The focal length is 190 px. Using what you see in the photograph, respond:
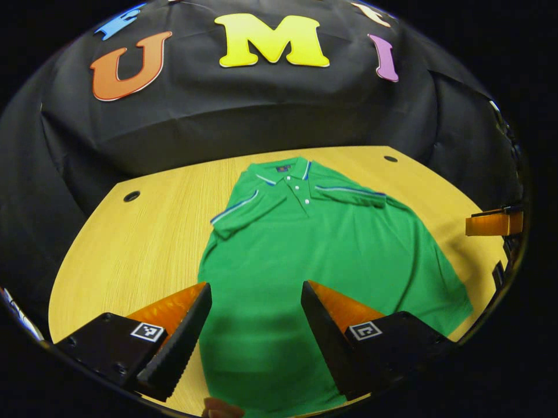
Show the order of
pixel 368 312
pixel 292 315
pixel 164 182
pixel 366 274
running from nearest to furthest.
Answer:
pixel 368 312, pixel 292 315, pixel 366 274, pixel 164 182

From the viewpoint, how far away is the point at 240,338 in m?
0.138

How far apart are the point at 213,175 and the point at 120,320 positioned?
430mm

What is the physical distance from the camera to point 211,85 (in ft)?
1.271

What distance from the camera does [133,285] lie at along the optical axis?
0.176m

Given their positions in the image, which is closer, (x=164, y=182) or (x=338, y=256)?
(x=338, y=256)

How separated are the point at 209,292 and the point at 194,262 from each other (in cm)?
10.7

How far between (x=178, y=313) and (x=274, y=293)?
11.9 centimetres

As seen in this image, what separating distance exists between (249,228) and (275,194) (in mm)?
99

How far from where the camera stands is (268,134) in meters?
0.529

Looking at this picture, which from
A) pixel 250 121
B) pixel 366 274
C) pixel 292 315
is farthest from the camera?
pixel 250 121

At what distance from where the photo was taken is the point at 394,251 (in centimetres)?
21.5

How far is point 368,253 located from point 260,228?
0.515 feet

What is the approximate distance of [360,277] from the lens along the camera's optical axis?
0.629 feet

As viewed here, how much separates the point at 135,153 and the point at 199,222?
428 mm

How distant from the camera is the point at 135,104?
1.121 ft

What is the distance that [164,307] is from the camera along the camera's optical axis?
8.7 centimetres

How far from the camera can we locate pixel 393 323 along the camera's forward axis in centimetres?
6.6

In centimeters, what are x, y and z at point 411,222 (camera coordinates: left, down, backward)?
(-22.9, 2.3, -25.8)

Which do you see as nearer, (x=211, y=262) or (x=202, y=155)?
(x=211, y=262)

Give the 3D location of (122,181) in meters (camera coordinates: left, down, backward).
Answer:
(0.552, -0.119, -0.485)

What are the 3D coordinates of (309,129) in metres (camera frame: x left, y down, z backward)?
(-0.105, -0.293, -0.549)
